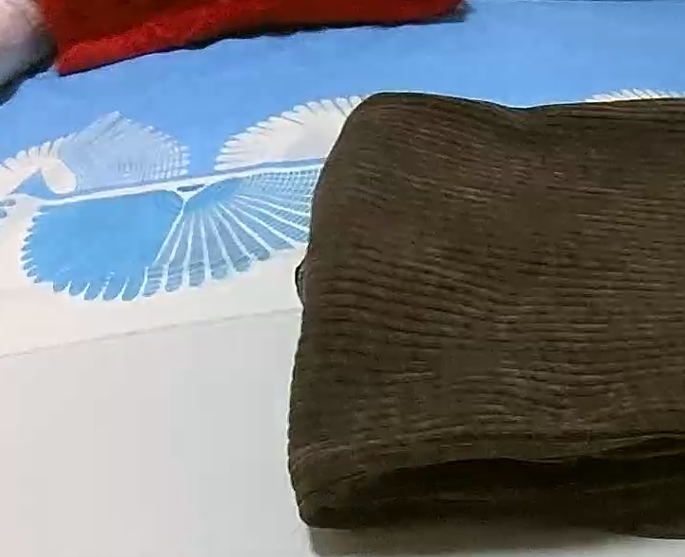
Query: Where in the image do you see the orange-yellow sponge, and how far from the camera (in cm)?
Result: Not in view
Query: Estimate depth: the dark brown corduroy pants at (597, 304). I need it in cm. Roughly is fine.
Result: 30
